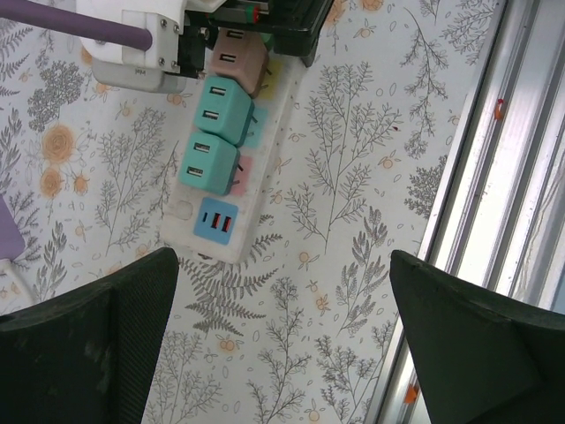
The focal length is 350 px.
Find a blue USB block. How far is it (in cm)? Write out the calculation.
Pixel: (224, 112)
Endpoints: (216, 135), (234, 81)
Apparent size = √((234 − 216)² + (135 − 81)²) = 57 px
True size ≈ 4.0 cm
Distance from the camera = focal length × true size / apparent size = 350 × 4.0 / 57 = 24.6 cm
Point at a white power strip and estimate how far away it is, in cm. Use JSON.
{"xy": [191, 209], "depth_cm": 29.8}
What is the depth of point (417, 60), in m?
0.291
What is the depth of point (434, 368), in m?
0.103
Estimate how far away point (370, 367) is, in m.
0.287
